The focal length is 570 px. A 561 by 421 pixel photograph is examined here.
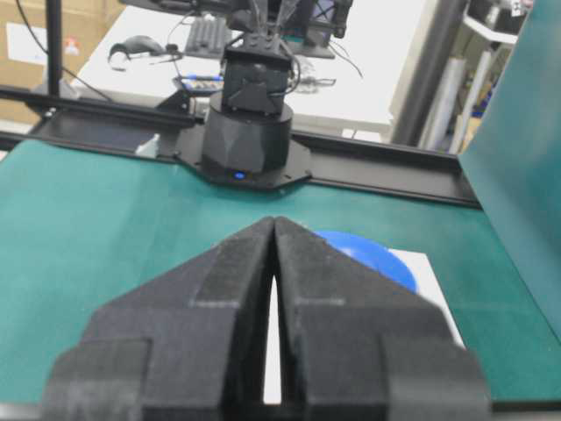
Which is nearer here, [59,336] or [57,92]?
[59,336]

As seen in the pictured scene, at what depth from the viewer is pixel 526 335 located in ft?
1.759

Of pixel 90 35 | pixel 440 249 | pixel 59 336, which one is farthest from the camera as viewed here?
pixel 90 35

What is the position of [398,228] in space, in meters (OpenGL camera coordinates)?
(0.147, -0.012, -0.688)

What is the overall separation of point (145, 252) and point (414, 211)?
1.140ft

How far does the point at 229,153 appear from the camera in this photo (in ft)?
2.250

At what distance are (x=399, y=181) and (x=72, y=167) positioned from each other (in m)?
0.432

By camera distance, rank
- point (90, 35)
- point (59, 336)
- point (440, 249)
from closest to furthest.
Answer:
point (59, 336)
point (440, 249)
point (90, 35)

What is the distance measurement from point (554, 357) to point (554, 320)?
0.040 meters

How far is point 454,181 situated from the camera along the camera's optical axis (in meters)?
0.794

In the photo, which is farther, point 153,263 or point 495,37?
point 495,37

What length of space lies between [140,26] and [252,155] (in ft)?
2.734

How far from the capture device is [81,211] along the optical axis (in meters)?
0.611

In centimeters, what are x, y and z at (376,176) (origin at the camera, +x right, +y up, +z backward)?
(14.1, 5.9, -80.7)

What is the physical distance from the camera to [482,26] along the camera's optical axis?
2.074m

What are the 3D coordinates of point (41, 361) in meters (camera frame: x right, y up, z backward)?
(-0.176, -0.107, -0.425)

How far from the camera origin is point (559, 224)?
0.526 m

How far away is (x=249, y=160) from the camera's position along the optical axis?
2.259ft

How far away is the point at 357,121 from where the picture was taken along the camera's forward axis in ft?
3.481

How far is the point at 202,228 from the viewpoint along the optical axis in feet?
1.975

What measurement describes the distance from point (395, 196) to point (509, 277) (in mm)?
187

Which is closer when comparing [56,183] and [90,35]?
[56,183]

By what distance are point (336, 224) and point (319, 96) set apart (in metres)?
0.547
